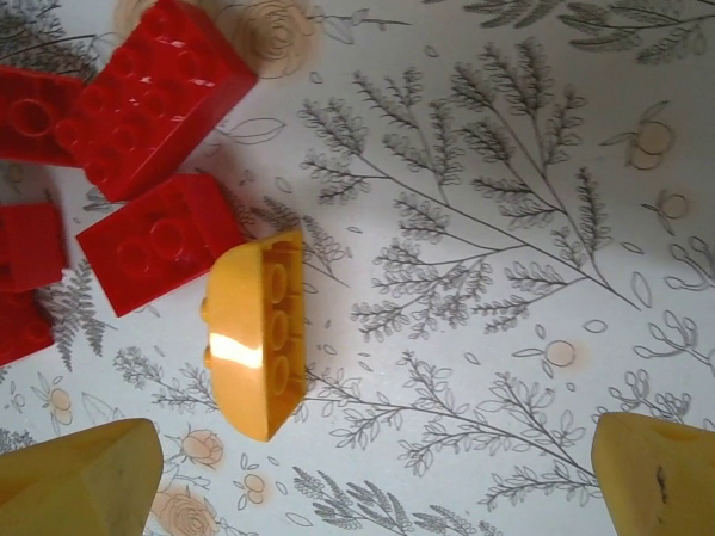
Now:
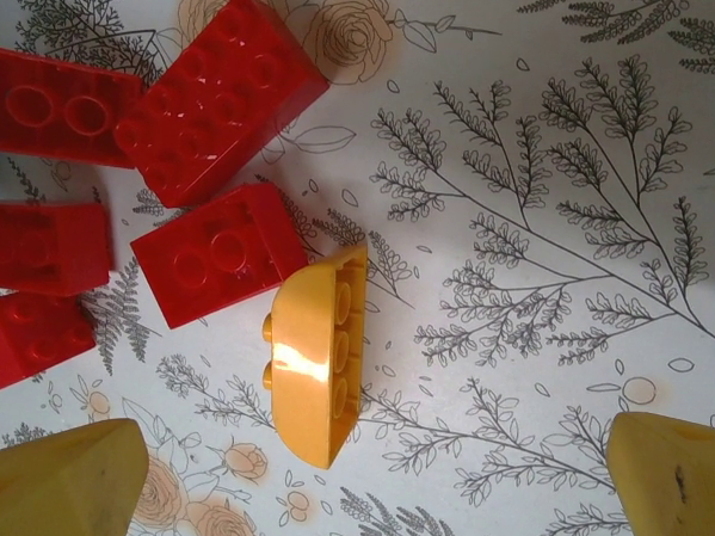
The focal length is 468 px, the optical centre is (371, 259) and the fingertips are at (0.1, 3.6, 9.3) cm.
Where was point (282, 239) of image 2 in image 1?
[217, 225]
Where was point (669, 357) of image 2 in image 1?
[584, 319]
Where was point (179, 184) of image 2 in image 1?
[119, 178]
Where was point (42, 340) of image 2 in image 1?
out of view
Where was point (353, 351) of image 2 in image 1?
[294, 332]
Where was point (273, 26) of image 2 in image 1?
[197, 25]
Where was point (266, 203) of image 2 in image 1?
[201, 192]
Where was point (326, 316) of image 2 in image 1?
[255, 294]
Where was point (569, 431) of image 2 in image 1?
[500, 397]
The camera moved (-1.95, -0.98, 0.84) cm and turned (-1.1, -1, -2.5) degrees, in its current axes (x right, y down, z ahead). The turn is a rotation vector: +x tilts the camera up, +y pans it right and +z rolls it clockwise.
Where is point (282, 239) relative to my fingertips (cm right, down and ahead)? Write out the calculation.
Match in image 1: (217, 225)
Lens distortion: small
With the camera's turn undone = (217, 225) rotated by (1.1, 1, 2.5) degrees = (228, 210)
Parallax in x = 228 − 282 = -54 px
Pixels from centre = 228 − 371 = -143 px
Depth = (focal length × move right − pixels from centre × move ahead) ÷ parallax = (468 × (-1.95) − (-143) × 0.84) ÷ (-54) = (-912.6 − (-120.12)) ÷ (-54) = -792.48 ÷ (-54) = 14.7 cm
Right of the camera = (x − centre x) × depth ÷ focal length = (282 − 371) × 14.7 ÷ 468 = -2.8 cm
Down from the camera = (y − centre y) × depth ÷ focal length = (239 − 259) × 14.7 ÷ 468 = -0.6 cm
Offset = (right, down, depth) − fingertips = (-2.8, -0.6, 14.7) − (0.1, 3.6, 9.3) = (-2.9, -4.2, 5.4) cm
Is that point where the fingertips would close? no
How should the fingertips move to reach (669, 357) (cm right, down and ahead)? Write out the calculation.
Match in image 1: (584, 319)
Lens distortion: small
With the camera's turn undone = (584, 319) rotated by (1.1, 1, 2.5) degrees = (591, 320)
Parallax in x = 591 − 669 = -78 px
Pixels from centre = 591 − 371 = 220 px
Depth = (focal length × move right − pixels from centre × move ahead) ÷ parallax = (468 × (-1.95) − 220 × 0.84) ÷ (-78) = (-912.6 − 184.8) ÷ (-78) = -1097.4 ÷ (-78) = 14.1 cm
Right of the camera = (x − centre x) × depth ÷ focal length = (669 − 371) × 14.1 ÷ 468 = 9.0 cm
Down from the camera = (y − centre y) × depth ÷ focal length = (357 − 259) × 14.1 ÷ 468 = 3.0 cm
Offset = (right, down, depth) − fingertips = (9.0, 3.0, 14.1) − (0.1, 3.6, 9.3) = (8.9, -0.6, 4.8) cm
Is that point where the fingertips would close? no
